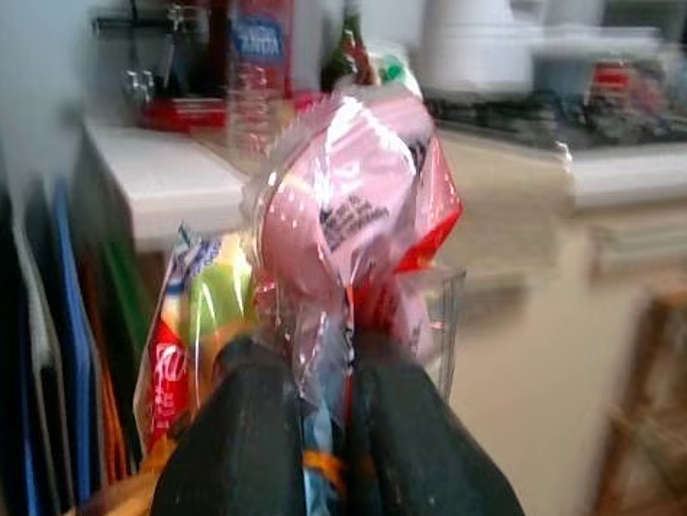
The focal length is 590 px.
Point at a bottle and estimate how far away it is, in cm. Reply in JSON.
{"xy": [257, 9], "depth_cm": 61.9}
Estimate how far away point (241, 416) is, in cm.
6.8
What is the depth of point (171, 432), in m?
0.110
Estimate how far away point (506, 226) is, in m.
0.602
